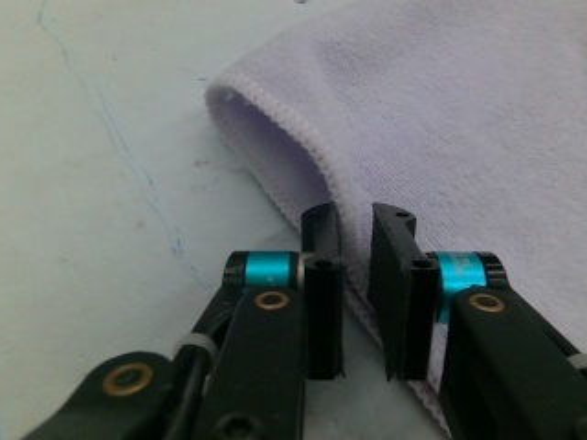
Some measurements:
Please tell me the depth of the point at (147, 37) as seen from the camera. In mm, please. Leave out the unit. 150
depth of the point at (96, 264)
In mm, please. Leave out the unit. 110
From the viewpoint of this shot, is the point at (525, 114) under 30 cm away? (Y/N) Y.
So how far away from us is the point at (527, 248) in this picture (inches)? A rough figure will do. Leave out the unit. 4
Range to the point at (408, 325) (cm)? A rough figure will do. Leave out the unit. 8
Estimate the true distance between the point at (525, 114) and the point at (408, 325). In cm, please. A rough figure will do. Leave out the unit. 11
